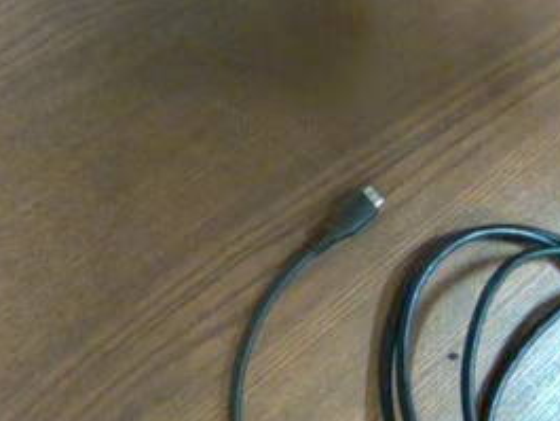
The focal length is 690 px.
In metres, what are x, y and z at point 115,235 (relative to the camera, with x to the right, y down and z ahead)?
(-0.076, 0.012, 0.315)

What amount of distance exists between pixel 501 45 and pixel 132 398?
0.940 ft

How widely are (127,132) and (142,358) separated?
0.367 feet

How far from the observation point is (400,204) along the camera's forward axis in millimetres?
352

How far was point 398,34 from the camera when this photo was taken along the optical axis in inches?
15.55

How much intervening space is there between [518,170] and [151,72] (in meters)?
0.202

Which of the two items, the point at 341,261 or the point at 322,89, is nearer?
the point at 341,261

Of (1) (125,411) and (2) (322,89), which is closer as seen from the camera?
(1) (125,411)

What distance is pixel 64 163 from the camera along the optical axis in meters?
0.323

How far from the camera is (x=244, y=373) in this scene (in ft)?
0.989

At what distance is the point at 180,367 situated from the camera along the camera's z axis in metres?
0.298

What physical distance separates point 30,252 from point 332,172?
15.1 centimetres

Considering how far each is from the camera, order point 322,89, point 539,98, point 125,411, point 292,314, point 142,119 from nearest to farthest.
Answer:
point 125,411 < point 292,314 < point 142,119 < point 322,89 < point 539,98

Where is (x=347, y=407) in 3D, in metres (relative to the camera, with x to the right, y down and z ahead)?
(0.030, 0.088, 0.307)

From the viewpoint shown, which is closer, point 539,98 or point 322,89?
point 322,89

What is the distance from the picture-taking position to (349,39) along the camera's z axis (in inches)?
15.22

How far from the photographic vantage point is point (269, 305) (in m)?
0.315

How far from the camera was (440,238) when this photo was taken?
1.148ft

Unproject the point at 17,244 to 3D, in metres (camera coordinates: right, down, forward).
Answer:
(-0.118, 0.015, 0.304)

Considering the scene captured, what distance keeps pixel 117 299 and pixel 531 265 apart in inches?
8.18

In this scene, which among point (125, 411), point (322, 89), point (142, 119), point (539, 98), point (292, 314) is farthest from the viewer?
point (539, 98)

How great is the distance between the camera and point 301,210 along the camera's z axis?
339 mm

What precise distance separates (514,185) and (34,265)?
24.7 cm
